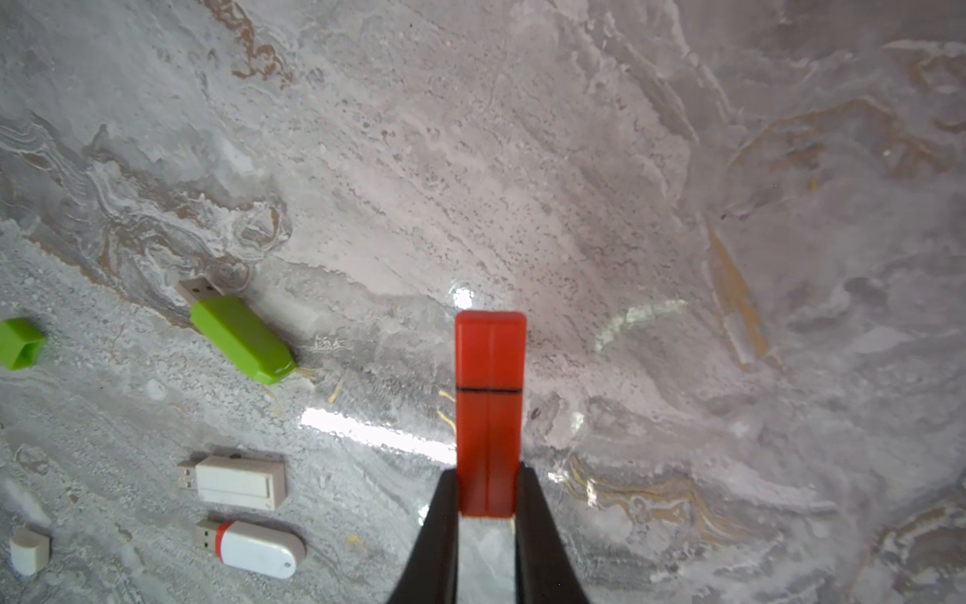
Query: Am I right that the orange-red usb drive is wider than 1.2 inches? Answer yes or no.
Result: no
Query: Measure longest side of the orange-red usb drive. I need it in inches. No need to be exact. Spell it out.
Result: two inches
